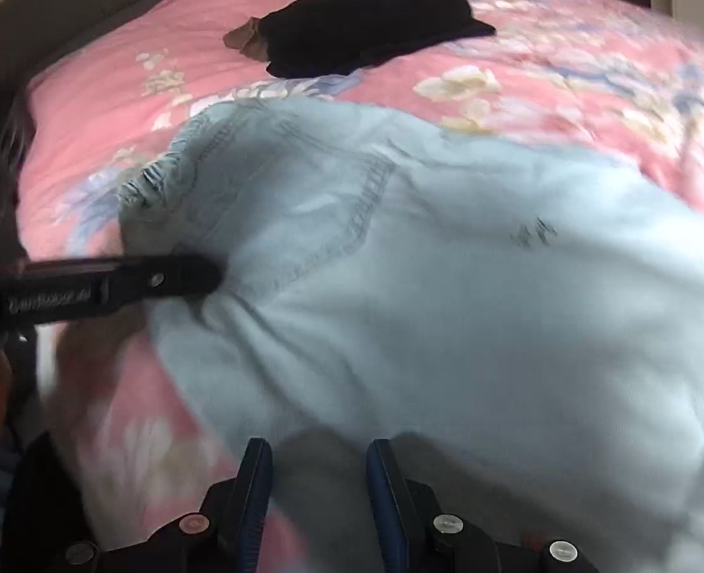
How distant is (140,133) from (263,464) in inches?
19.92

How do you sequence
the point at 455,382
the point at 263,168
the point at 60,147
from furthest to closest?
1. the point at 60,147
2. the point at 263,168
3. the point at 455,382

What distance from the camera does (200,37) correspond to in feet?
1.756

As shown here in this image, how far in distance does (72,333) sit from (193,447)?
5.54 inches

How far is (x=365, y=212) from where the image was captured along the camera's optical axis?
0.588 ft

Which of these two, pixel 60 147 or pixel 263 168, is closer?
pixel 263 168

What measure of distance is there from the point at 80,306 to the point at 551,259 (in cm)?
19.0

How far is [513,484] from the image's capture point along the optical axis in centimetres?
10.1

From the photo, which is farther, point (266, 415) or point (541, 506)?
point (266, 415)

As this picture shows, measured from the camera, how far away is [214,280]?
17.7 cm

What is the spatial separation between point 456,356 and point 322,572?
8.4 cm

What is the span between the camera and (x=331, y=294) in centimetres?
16.0

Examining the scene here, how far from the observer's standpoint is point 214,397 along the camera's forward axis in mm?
138

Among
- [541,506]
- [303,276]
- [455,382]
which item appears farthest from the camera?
[303,276]

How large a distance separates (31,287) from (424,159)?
0.181m

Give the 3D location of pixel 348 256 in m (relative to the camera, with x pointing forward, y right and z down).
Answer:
(0.170, -0.001, -0.013)

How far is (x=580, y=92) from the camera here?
10.85 inches

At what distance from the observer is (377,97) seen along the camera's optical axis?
0.309m

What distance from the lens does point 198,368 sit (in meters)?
0.149

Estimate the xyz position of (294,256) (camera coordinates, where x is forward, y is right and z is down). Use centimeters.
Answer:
(17.6, -2.6, -1.4)

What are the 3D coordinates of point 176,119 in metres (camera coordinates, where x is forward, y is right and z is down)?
(0.432, -0.215, -0.221)

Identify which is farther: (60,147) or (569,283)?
(60,147)

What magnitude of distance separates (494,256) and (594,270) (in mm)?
45
